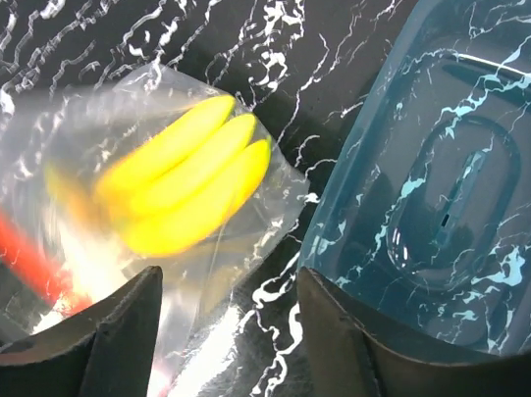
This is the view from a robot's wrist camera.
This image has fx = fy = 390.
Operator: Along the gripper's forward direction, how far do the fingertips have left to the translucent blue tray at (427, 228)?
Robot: 16.1 centimetres ahead.
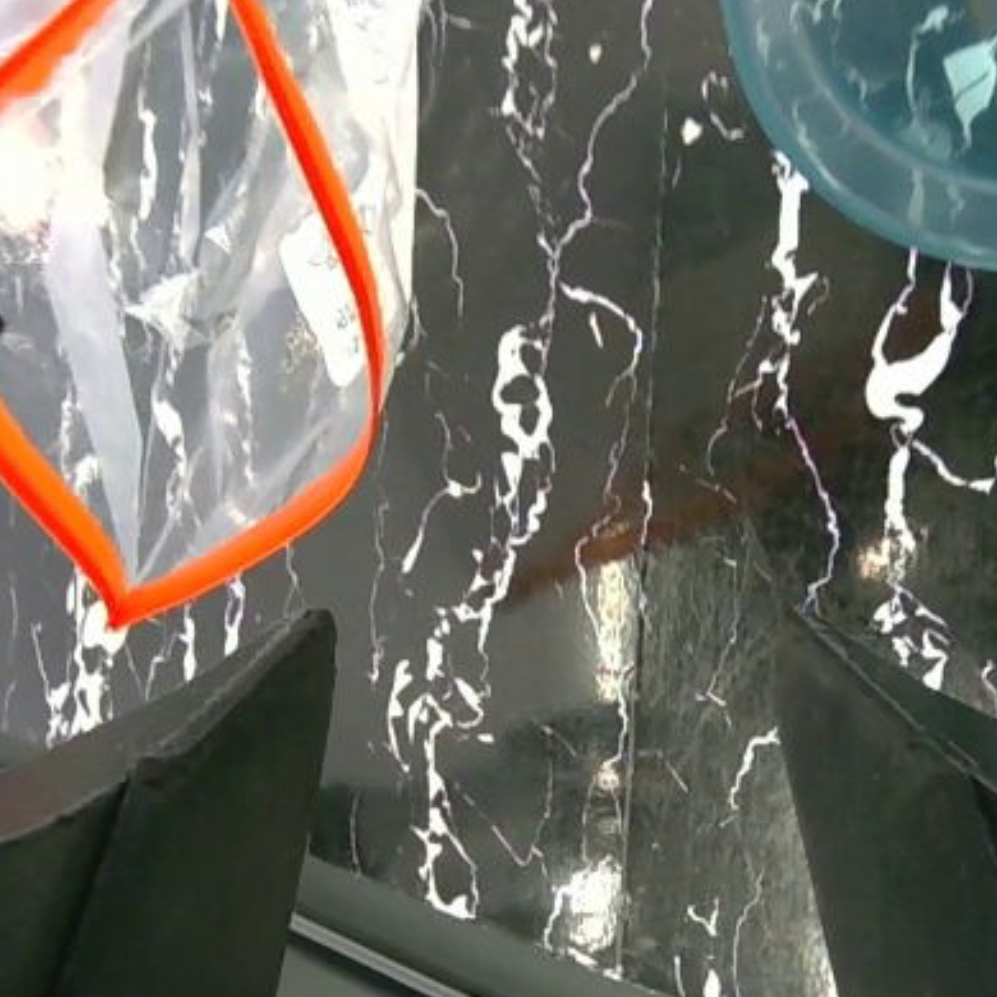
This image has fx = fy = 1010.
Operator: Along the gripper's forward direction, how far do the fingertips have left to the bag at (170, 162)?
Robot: 34.9 centimetres ahead.
